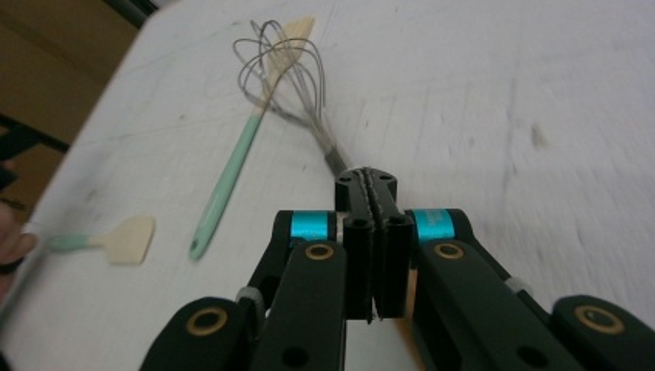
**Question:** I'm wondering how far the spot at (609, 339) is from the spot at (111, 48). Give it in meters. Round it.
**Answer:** 2.18 m

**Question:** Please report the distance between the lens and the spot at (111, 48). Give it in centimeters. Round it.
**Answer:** 174 cm

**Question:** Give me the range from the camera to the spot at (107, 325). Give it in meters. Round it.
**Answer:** 0.25 m

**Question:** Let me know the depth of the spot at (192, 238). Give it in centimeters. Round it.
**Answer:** 23 cm

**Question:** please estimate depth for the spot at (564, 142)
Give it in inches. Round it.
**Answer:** 5 in

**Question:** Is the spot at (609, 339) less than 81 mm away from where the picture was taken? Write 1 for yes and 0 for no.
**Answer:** 1

